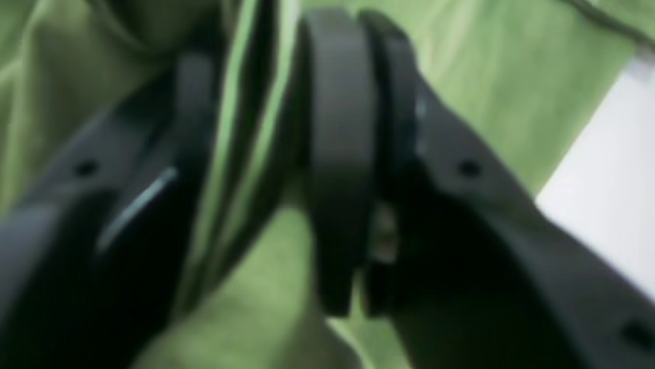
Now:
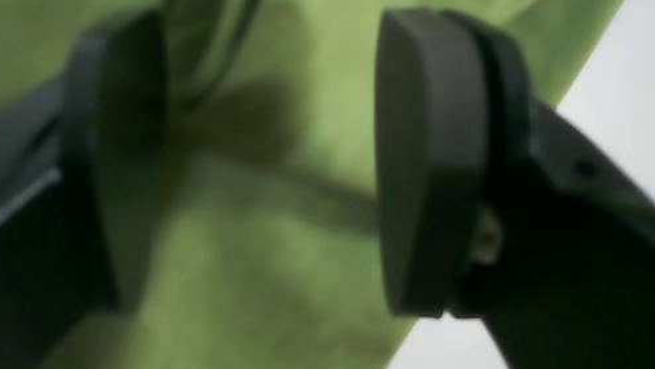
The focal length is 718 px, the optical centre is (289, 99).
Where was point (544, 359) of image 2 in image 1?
on the gripper
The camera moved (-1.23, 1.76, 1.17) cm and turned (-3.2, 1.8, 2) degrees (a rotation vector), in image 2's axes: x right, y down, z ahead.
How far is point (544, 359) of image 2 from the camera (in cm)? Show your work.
Match in image 1: it moves with the camera, so can't triangulate
Depth by eye ≈ 8.5 cm
